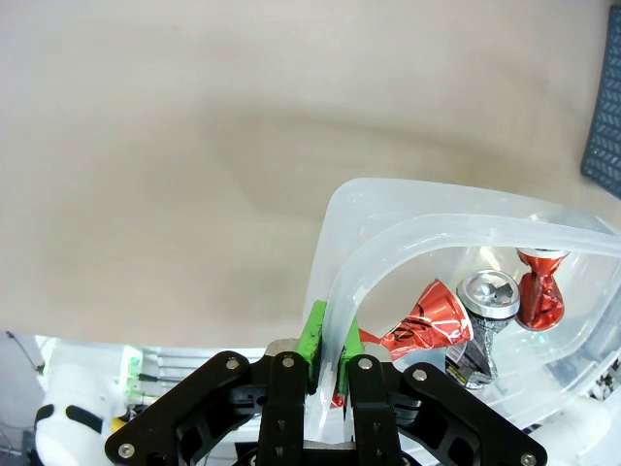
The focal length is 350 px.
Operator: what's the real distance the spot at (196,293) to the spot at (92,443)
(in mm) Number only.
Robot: 264
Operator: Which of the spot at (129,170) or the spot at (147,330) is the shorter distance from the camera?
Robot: spot at (129,170)
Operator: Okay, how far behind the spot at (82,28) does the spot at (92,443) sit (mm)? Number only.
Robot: 131
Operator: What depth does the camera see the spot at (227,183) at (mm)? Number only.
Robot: 304
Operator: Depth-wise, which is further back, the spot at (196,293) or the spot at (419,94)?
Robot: spot at (196,293)
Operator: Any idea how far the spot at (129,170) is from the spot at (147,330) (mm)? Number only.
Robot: 186
